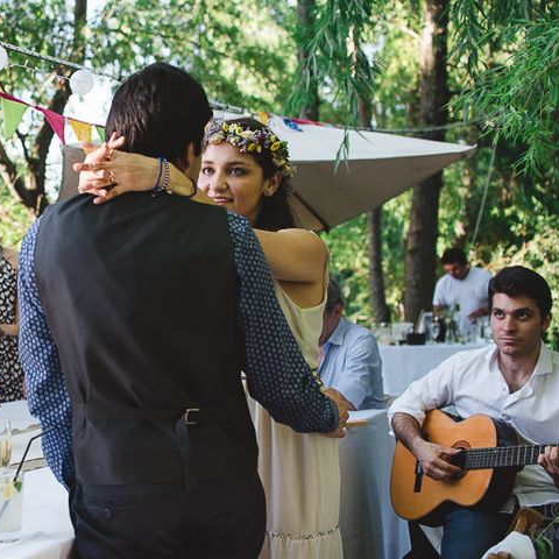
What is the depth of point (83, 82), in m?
5.398
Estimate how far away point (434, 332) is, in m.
7.621
